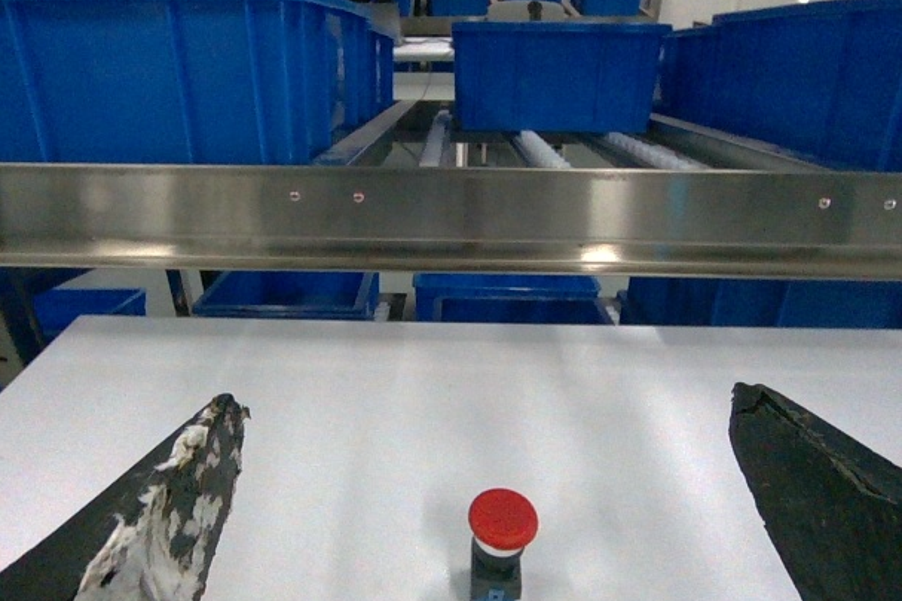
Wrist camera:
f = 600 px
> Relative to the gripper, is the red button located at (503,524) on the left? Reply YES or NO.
NO
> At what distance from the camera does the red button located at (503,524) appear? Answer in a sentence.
In camera coordinates, the red button located at (503,524) has a depth of 32.6 cm.
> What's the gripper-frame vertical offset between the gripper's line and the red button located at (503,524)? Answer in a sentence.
To line the gripper up with the red button located at (503,524) in its own frame, it must move 21.2 cm down.
